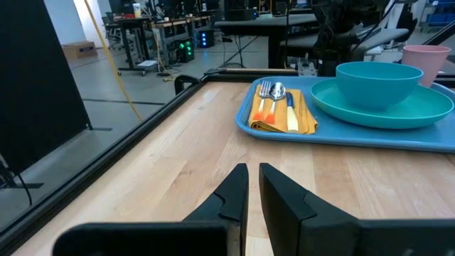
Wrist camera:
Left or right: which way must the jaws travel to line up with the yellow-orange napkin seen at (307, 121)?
right

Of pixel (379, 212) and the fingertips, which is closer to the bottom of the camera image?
pixel (379, 212)

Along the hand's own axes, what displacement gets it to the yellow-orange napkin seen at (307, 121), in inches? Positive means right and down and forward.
(5.3, 3.0, 12.5)

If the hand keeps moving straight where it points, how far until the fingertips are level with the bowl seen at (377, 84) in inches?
12.2

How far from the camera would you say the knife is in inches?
16.9

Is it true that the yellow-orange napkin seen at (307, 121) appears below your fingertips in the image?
no

